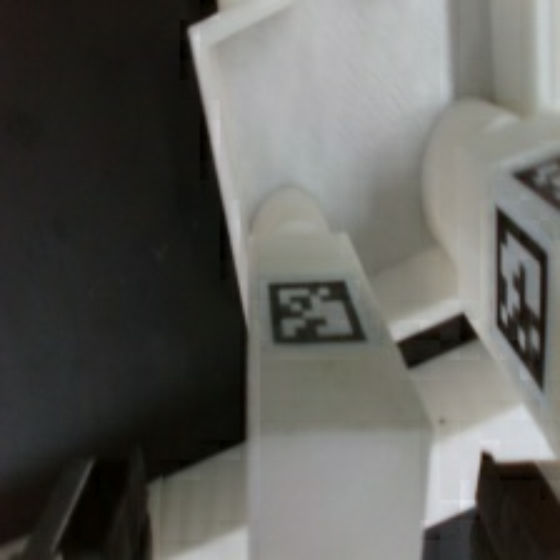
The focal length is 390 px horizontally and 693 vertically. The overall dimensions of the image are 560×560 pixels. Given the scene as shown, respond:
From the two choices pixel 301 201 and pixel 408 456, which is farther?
pixel 301 201

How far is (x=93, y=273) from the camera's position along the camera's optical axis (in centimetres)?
14.8

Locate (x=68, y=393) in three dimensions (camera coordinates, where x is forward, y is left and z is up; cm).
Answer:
(15.7, 8.5, -2.6)

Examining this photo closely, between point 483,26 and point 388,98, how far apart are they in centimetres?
3.5

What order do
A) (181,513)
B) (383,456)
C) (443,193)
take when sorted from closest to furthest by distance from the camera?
1. (383,456)
2. (443,193)
3. (181,513)

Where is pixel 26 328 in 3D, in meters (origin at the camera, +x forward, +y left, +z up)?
(0.150, 0.098, -0.011)

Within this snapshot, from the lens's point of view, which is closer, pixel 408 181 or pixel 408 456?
pixel 408 456

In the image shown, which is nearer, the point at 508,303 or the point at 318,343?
the point at 318,343

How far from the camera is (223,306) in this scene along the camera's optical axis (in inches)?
6.08

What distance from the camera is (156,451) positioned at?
6.51 inches

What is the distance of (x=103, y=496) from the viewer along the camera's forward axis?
2.81 inches

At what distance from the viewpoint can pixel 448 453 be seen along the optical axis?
0.143 m

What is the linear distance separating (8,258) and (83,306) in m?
0.027

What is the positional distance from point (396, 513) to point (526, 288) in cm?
5.1

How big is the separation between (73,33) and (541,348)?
0.476 ft

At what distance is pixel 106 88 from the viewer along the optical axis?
13.5 cm

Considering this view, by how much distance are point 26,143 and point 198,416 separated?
0.084m

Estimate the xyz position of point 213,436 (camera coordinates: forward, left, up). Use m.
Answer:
(0.166, 0.030, -0.038)

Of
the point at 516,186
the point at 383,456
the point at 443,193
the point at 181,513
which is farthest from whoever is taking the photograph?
the point at 181,513

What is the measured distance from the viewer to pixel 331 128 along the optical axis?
0.142m

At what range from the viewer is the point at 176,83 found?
0.448ft

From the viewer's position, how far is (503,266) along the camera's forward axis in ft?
0.337

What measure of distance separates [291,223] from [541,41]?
8.2 centimetres
